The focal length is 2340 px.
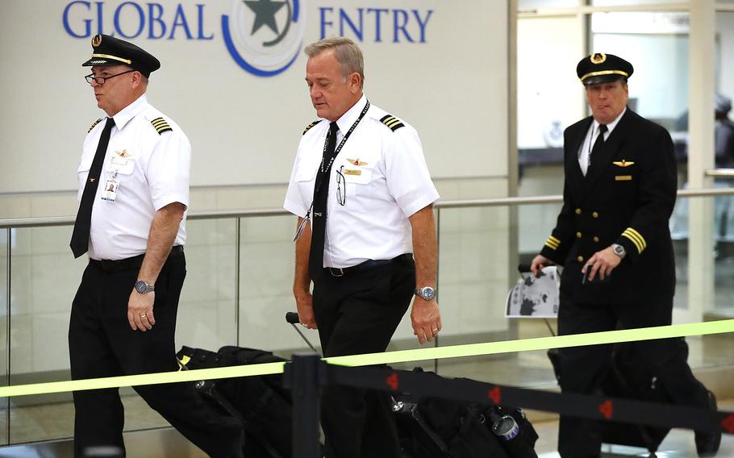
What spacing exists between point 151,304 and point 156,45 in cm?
427

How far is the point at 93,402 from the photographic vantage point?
340 inches

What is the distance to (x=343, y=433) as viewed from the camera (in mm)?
8033

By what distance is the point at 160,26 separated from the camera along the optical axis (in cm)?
1240

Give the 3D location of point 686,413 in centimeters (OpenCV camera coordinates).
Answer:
(69, 40, 508)

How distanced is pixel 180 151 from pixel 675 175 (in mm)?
2397

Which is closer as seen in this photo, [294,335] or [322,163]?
[322,163]

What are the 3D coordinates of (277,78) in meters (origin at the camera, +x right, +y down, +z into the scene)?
(-0.50, -0.84, 13.04)

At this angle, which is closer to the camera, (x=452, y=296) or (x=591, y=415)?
(x=591, y=415)

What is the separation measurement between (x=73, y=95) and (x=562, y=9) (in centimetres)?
641

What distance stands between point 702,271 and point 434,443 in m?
5.34

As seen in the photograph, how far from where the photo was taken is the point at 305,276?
8.67m

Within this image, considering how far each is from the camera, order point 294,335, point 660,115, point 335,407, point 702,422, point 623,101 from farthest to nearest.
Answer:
1. point 660,115
2. point 294,335
3. point 623,101
4. point 335,407
5. point 702,422

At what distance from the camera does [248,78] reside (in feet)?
42.3

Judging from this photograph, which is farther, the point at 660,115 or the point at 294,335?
the point at 660,115

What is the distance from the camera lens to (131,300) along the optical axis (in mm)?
8297

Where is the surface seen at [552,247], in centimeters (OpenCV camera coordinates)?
(82, 8, 1037)

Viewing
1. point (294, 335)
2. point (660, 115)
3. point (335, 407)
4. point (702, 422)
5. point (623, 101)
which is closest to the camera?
point (702, 422)

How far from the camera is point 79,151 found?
39.8 ft

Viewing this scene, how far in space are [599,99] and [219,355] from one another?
6.37 ft

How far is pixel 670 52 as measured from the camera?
1837cm

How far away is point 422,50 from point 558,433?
3.73 metres

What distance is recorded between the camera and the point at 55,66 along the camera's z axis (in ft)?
39.3
